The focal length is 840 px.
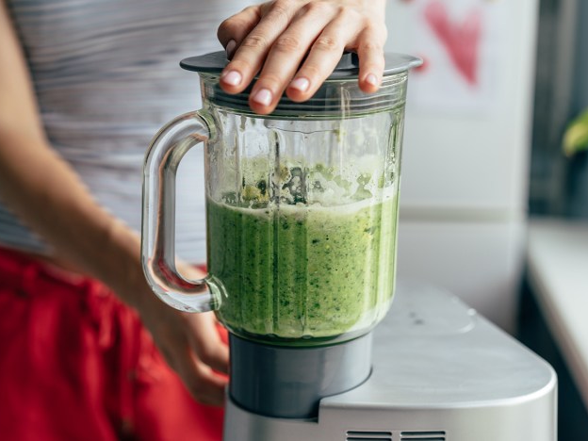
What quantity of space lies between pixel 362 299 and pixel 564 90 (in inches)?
64.5

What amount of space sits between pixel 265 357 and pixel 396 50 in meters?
1.31

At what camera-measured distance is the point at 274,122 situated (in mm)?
549

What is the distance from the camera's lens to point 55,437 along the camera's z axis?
3.12ft

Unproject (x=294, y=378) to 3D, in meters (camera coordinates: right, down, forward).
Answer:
(0.00, 0.12, 0.62)

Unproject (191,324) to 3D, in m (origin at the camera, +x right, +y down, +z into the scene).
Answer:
(-0.09, 0.09, 0.71)

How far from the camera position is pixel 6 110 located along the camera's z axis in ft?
3.00

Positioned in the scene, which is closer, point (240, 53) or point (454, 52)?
point (240, 53)

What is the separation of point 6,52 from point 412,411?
0.61m

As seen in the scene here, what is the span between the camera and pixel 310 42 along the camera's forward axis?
0.55 meters

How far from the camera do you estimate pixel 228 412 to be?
0.66 metres

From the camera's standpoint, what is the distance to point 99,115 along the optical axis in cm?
96

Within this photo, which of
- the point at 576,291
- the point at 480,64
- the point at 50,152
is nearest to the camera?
the point at 50,152

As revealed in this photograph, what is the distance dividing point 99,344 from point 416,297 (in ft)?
1.21

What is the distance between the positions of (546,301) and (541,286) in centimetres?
9

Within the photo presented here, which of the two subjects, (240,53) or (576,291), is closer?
(240,53)

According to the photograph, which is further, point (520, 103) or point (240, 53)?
point (520, 103)

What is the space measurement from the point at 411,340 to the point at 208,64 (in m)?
0.32

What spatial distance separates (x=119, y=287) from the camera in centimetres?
78

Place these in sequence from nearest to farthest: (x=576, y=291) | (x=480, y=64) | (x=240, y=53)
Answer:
1. (x=240, y=53)
2. (x=576, y=291)
3. (x=480, y=64)

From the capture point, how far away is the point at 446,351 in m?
0.71

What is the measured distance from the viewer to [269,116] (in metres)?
0.55

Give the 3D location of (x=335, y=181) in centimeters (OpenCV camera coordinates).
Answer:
(3, -3, 55)
